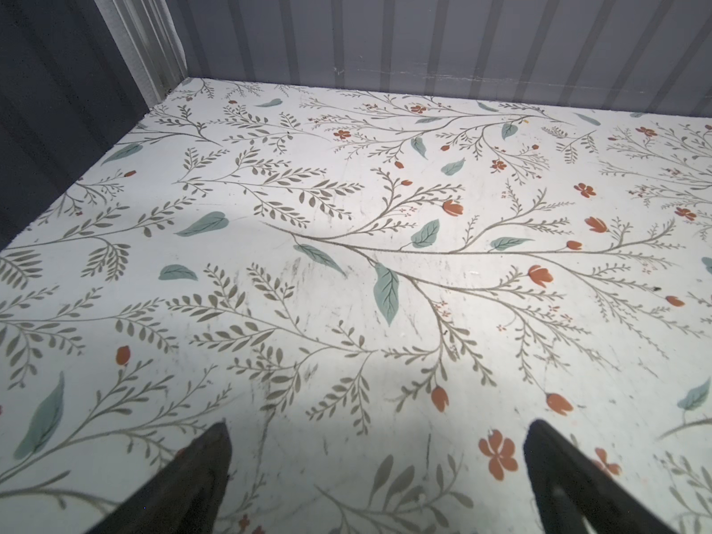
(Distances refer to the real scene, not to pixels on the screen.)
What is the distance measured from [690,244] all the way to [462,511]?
0.778 ft

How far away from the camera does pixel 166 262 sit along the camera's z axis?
0.191m

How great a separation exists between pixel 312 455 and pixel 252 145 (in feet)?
0.767

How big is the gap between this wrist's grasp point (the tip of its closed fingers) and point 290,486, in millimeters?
52

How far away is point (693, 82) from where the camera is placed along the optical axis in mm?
325

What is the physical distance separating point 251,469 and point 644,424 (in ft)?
0.577

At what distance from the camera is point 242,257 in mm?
192

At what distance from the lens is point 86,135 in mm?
310

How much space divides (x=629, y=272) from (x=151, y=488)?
0.830 ft

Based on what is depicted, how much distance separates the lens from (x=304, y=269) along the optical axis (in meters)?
0.186

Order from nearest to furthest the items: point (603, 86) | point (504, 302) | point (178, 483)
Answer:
point (178, 483), point (504, 302), point (603, 86)

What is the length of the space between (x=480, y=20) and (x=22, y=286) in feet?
1.428

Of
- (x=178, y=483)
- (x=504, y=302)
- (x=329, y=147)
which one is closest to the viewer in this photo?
(x=178, y=483)

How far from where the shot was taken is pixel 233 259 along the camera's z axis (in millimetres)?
191

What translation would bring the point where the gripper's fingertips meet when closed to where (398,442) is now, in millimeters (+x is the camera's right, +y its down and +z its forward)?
(12, 20, 35)

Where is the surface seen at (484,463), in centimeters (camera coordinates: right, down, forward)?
(5.5, 7.8, 12.3)

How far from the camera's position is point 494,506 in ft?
0.373

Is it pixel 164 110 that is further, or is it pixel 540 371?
pixel 164 110

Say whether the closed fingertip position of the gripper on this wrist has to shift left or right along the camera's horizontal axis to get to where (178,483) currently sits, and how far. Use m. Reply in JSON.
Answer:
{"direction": "left", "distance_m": 0.048}

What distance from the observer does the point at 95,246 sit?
0.199 m

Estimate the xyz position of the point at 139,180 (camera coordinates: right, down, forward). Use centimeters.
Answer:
(-16.1, -6.0, 23.8)

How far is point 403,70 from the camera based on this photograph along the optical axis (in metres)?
0.362

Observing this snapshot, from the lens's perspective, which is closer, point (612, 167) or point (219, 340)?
point (219, 340)

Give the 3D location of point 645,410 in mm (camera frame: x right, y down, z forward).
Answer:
(138, 64, 132)

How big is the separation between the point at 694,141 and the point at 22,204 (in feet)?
2.007

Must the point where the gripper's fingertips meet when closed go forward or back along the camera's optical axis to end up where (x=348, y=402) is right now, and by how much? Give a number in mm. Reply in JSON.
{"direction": "forward", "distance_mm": 45}

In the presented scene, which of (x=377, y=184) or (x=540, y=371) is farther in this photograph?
(x=377, y=184)
